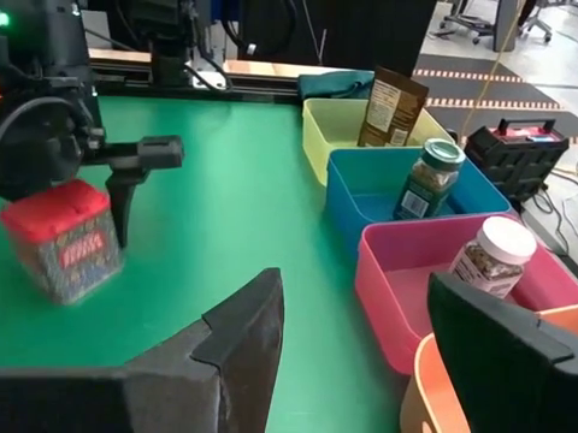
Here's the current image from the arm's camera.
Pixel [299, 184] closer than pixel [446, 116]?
Yes

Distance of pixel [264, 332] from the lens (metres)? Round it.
0.09 m

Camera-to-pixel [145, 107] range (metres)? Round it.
0.59 m

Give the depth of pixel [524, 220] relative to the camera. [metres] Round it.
1.90 m

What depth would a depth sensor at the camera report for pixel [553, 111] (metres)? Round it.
3.00 m

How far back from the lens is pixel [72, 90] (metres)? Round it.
0.29 m

